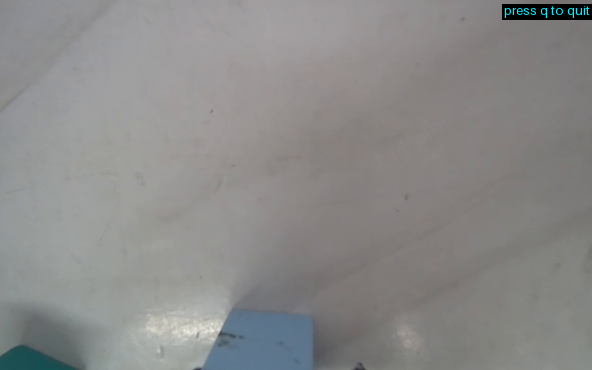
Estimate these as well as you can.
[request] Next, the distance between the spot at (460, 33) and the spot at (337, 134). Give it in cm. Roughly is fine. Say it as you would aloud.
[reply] four centimetres
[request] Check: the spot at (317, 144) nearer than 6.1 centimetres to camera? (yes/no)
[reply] no
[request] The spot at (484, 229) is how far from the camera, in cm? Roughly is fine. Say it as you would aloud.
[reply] ten centimetres
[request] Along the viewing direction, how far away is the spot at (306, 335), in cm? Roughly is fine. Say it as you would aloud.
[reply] ten centimetres
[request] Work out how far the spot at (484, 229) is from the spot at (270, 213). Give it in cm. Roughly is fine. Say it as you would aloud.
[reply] seven centimetres
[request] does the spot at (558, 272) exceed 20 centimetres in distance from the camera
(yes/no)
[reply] no
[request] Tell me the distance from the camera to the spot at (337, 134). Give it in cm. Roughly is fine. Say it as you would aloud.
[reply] ten centimetres
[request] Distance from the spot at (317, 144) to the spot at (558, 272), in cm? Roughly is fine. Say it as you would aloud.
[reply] eight centimetres
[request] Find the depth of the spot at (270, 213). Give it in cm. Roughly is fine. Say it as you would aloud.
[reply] ten centimetres
